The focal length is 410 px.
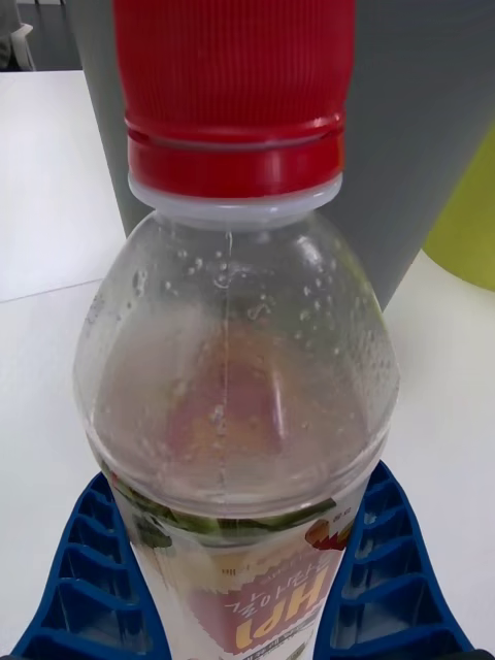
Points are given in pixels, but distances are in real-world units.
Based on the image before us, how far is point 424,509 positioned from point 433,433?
53mm

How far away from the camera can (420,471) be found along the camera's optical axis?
0.243 meters

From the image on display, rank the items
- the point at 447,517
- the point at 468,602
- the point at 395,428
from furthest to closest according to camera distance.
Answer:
the point at 395,428 → the point at 447,517 → the point at 468,602

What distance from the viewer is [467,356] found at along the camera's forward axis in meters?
0.308

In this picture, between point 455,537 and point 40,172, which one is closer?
point 455,537

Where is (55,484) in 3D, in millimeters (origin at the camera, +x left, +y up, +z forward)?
(105, -84, 221)

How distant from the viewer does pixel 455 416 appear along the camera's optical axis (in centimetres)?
27.2

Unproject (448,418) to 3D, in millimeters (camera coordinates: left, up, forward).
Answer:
(-135, -58, 270)

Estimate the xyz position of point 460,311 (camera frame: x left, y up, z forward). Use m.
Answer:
(-0.182, 0.017, 0.342)

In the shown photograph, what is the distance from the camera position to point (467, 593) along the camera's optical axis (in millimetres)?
201

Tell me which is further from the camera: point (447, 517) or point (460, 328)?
point (460, 328)

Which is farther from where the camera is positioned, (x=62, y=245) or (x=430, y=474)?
(x=62, y=245)

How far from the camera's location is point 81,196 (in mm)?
396

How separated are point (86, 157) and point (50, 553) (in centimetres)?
39.7

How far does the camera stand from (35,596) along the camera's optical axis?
0.611ft

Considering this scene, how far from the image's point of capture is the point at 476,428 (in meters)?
0.266

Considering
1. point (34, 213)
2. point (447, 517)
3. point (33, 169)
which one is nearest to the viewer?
point (447, 517)

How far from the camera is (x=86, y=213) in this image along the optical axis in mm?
378

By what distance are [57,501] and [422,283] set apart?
328mm

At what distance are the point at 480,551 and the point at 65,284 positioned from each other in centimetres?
32.7

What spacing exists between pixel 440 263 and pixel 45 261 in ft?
1.153

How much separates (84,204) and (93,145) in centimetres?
11.7

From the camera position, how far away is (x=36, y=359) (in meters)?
0.273
